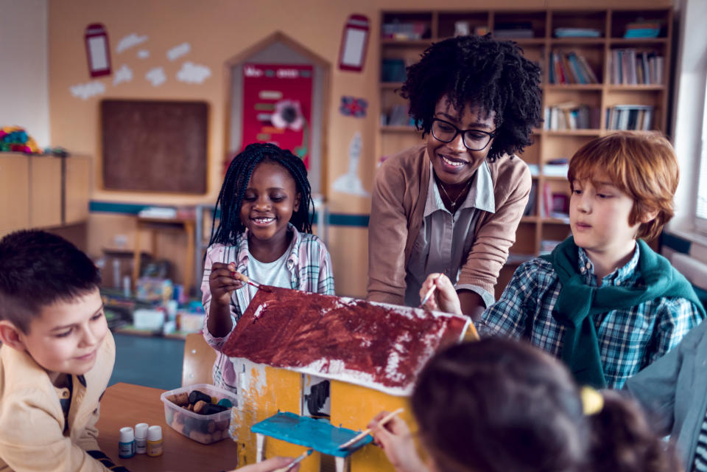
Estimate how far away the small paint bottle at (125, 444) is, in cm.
132.8
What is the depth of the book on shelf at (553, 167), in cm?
541.0
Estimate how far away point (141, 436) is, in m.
1.34
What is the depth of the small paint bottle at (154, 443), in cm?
133.8
